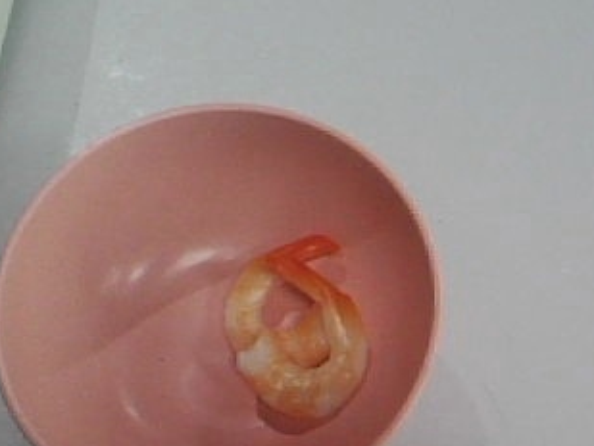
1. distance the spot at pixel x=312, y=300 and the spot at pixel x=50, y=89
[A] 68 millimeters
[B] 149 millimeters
B
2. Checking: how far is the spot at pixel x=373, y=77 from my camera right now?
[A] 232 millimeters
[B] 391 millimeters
B
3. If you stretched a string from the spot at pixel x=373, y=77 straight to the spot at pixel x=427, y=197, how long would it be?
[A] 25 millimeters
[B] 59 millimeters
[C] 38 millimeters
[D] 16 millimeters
B
